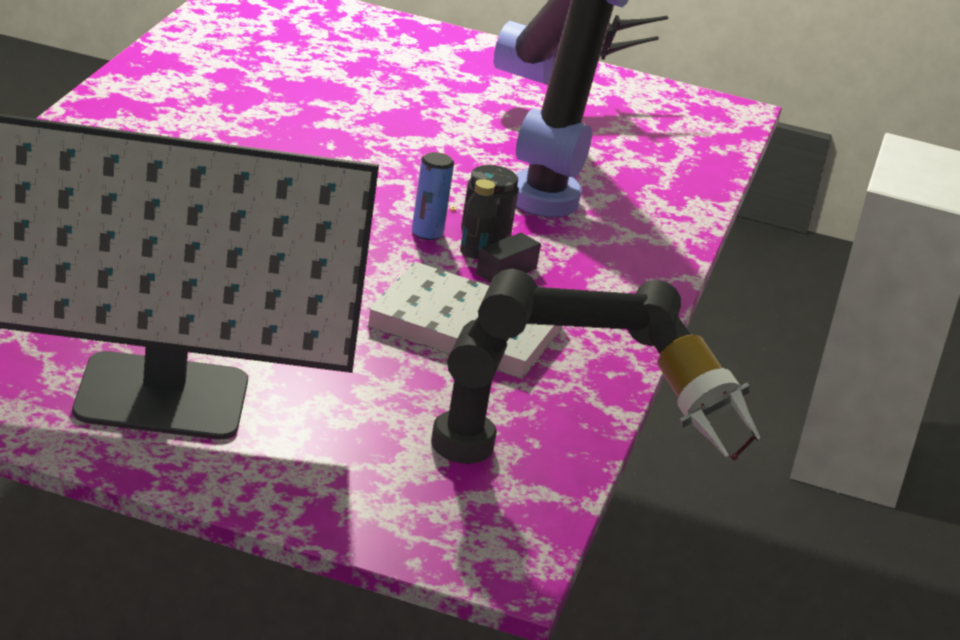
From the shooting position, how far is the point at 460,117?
11.832ft

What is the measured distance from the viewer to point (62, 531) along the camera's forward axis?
3.927 m

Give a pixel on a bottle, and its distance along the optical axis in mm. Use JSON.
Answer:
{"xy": [479, 219], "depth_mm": 3128}

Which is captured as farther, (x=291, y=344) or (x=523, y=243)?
(x=523, y=243)

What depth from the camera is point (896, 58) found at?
5.218 metres

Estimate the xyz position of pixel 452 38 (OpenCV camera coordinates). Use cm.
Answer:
(-5.4, -54.9, 391.2)

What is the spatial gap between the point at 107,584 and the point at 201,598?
18.0 centimetres

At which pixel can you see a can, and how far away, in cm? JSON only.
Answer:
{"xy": [432, 195], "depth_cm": 315.0}

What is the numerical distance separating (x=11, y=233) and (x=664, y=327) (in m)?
0.867

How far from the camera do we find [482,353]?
2.589 m

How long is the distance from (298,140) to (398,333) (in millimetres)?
634

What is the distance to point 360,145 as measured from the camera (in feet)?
11.326

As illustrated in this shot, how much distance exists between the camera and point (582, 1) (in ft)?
10.577

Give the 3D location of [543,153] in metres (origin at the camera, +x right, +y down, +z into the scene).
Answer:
(0.104, -0.272, 3.276)

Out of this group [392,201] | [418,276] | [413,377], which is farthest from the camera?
[392,201]

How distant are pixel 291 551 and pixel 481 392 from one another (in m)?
0.344

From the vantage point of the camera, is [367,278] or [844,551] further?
[844,551]

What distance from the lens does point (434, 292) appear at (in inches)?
117.84

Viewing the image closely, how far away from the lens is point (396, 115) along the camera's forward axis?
11.731ft
